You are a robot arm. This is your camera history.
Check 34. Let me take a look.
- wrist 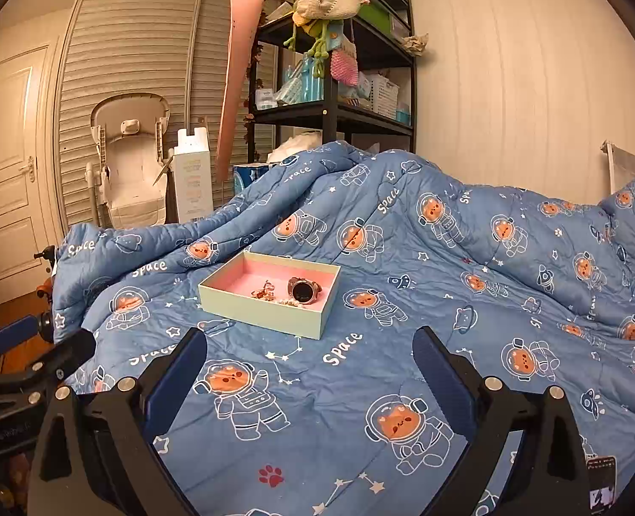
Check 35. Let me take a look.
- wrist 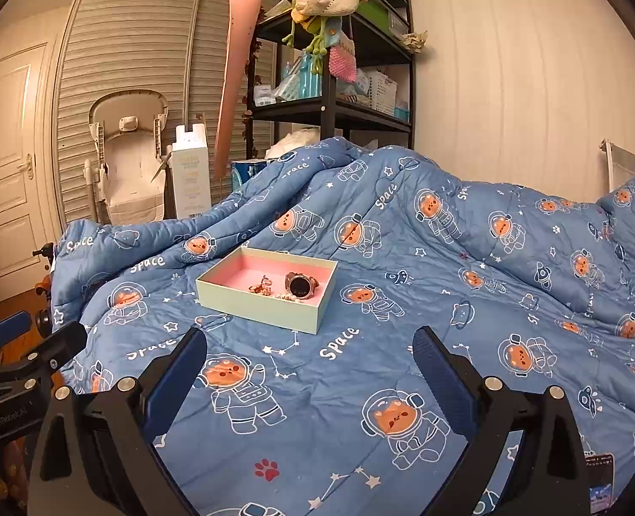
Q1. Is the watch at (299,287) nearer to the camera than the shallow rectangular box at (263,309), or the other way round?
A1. The shallow rectangular box is nearer the lens.

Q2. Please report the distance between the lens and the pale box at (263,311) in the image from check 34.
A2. 356 mm or so.

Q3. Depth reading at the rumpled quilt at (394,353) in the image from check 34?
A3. Depth: 323 mm.

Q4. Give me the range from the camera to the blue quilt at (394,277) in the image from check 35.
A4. I'd estimate 510 mm.

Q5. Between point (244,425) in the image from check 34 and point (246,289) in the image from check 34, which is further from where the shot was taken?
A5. It would be point (246,289) in the image from check 34.

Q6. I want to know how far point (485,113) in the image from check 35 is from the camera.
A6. That's 991 mm.

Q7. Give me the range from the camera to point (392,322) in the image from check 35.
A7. It's about 376 mm away.

